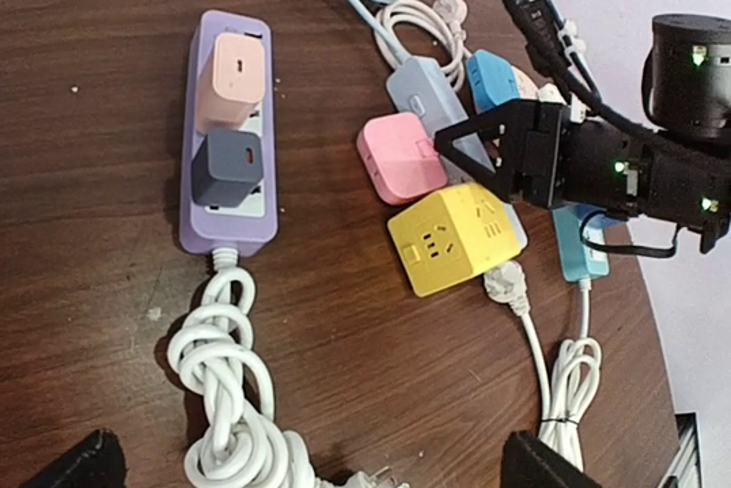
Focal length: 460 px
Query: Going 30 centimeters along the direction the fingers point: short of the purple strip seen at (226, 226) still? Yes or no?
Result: no
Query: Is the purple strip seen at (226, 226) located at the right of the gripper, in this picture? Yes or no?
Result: no
